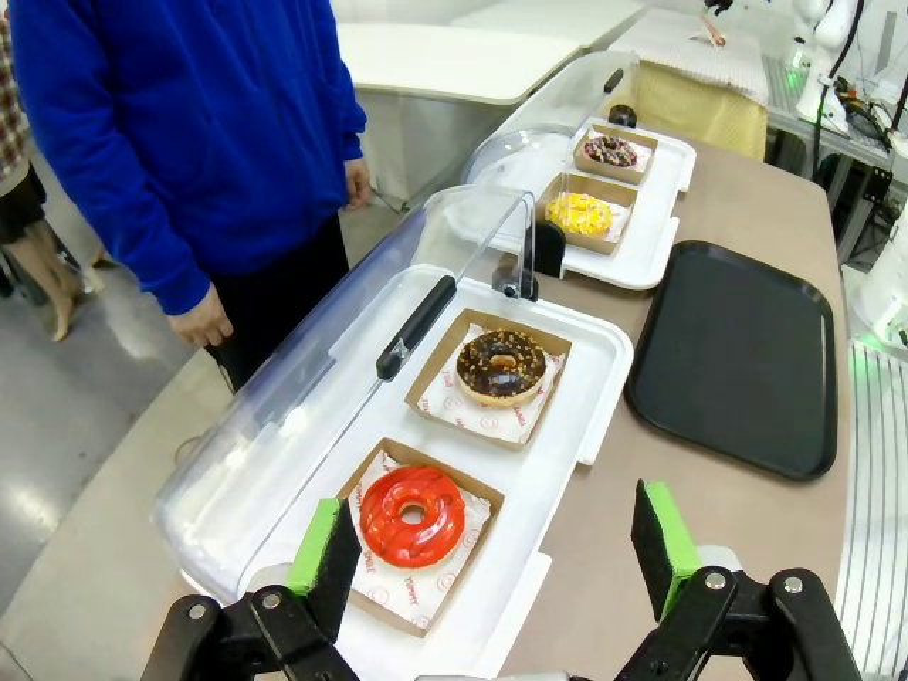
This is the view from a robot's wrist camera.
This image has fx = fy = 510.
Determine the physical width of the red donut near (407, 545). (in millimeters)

88

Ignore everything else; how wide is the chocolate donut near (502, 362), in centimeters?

9.0

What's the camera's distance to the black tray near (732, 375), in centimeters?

54.6

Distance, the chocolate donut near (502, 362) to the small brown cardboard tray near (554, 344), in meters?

0.065

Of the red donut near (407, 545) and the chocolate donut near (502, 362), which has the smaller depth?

red donut

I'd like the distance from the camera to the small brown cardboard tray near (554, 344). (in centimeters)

55.7

